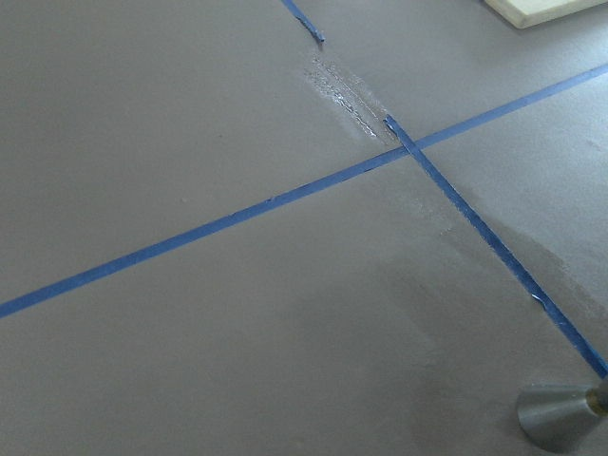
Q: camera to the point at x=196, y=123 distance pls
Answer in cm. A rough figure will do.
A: approximately 38 cm
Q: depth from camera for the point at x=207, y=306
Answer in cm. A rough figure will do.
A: approximately 30 cm
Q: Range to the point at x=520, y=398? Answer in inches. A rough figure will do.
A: approximately 11 in
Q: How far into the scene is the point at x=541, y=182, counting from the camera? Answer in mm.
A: approximately 373 mm
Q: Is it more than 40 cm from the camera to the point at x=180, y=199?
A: no
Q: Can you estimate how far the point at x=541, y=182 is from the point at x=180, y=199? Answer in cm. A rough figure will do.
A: approximately 30 cm
